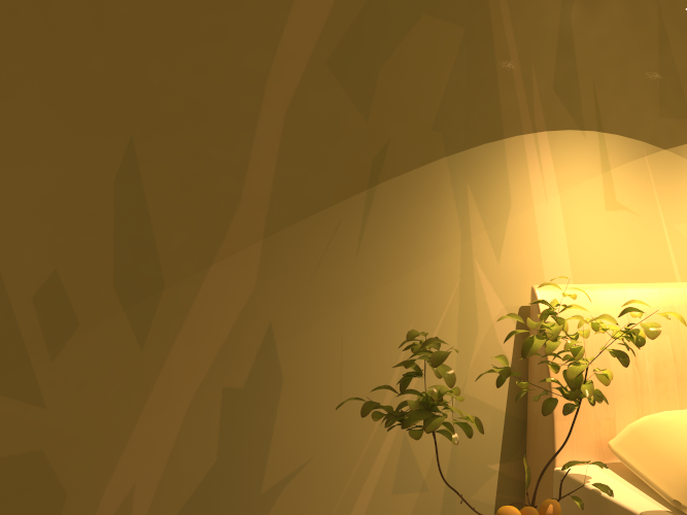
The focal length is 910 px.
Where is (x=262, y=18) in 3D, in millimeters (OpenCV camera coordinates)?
(-217, -641, 2471)

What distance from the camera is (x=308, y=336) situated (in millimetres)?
2561

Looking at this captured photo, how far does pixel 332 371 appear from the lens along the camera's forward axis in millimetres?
2589

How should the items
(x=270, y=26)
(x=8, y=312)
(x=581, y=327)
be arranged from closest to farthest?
(x=8, y=312) < (x=270, y=26) < (x=581, y=327)

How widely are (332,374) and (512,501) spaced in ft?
2.37

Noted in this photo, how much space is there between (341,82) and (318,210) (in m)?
0.36

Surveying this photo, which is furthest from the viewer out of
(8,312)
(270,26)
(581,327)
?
(581,327)

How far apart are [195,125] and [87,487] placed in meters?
0.99

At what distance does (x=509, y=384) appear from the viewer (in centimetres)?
276

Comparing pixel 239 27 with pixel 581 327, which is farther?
pixel 581 327

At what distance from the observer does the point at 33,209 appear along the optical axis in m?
2.33

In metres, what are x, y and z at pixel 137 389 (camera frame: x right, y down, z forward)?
(-0.54, 0.35, 2.43)

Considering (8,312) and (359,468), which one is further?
(359,468)

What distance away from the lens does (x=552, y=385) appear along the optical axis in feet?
8.56

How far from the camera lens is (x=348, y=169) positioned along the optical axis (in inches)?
101

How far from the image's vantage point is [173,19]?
7.88 ft

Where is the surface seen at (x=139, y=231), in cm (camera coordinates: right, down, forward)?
(-53, -7, 241)

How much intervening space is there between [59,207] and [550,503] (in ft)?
4.73

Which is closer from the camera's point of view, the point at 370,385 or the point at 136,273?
the point at 136,273

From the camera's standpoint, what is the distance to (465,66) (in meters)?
2.66

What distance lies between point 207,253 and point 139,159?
303 millimetres

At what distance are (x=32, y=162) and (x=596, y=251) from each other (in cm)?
166

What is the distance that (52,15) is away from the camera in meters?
2.31
